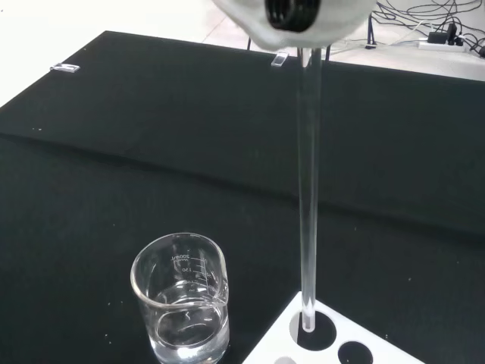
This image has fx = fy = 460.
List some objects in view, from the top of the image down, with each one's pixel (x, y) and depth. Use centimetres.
- black power adapter: [452, 29], 262.9 cm
- black power adapter: [433, 37], 261.9 cm
- white power strip: [423, 45], 255.7 cm
- clear plastic clip: [280, 58], 78.5 cm
- clear plastic clip: [65, 67], 78.0 cm
- glass beaker: [179, 283], 39.2 cm

